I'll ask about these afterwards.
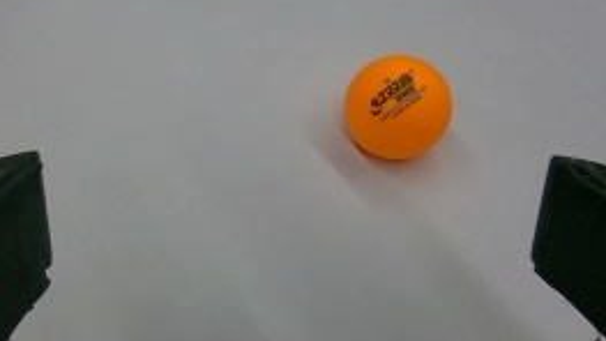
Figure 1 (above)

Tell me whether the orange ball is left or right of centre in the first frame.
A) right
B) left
A
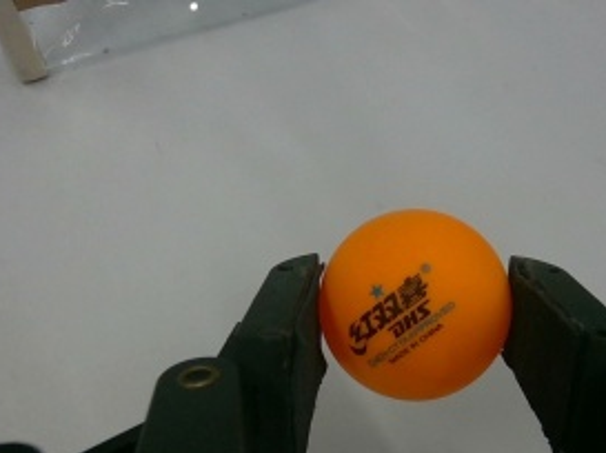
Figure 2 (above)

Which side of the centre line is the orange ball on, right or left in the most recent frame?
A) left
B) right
B
